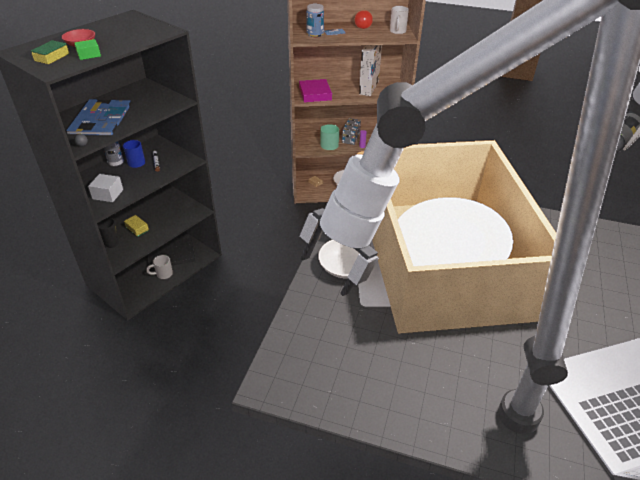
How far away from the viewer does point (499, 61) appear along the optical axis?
20.56 inches

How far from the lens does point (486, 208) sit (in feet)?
3.946

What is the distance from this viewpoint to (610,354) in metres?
1.013

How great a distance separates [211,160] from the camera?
3130 millimetres

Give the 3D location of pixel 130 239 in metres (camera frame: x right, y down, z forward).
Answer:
(-0.770, -0.002, 2.217)

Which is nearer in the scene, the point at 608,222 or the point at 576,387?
the point at 576,387

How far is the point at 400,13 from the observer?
232.2 cm

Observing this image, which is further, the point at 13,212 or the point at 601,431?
the point at 13,212

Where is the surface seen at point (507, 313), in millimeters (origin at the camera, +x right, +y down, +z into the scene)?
(363, 142, 1056)

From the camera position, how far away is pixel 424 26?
4.706 metres

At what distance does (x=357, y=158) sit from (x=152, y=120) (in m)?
1.445

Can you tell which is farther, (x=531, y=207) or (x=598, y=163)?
(x=531, y=207)

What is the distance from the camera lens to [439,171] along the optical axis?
4.247ft

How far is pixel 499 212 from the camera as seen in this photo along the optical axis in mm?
1239

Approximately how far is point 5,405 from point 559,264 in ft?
6.525

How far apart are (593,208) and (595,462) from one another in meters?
0.489

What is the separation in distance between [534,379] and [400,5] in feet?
6.781

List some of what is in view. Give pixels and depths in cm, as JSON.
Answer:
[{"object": "plate", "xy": [454, 232], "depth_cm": 118.0}]
